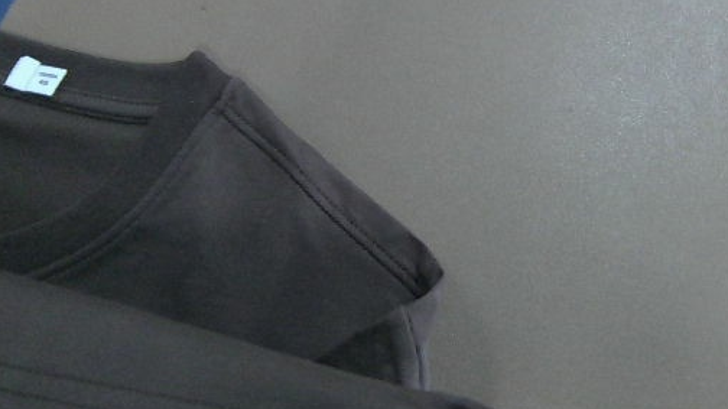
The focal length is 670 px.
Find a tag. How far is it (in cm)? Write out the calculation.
Position in the image: (36, 78)
Endpoints: (12, 69), (58, 85)
Apparent size = sqrt((58 - 12)^2 + (85 - 69)^2) = 49 px
True size ≈ 1.9 cm
Depth = focal length * true size / apparent size = 670 * 1.9 / 49 = 26.0 cm
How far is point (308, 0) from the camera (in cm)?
26.7
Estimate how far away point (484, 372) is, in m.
0.236
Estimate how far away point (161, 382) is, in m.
0.166
